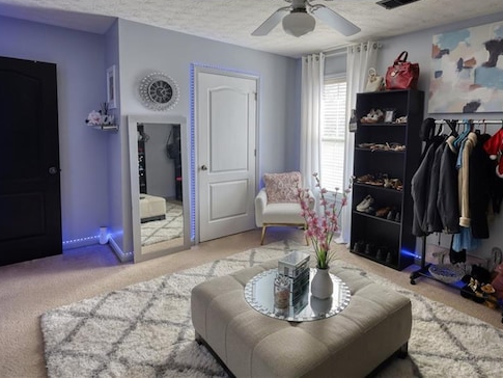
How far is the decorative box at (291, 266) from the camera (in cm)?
199.4
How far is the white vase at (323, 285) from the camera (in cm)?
192.6
